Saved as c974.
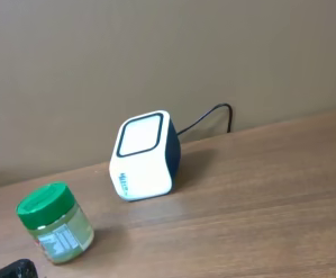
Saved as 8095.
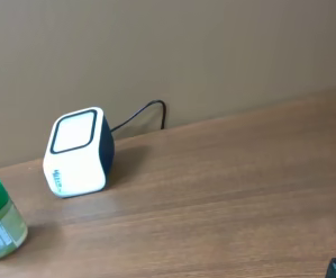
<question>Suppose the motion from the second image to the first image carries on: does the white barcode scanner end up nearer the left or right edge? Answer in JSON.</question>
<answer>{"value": "right"}</answer>
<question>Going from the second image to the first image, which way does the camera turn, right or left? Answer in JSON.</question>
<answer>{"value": "left"}</answer>
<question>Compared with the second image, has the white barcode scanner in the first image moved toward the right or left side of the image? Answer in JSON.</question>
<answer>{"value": "right"}</answer>
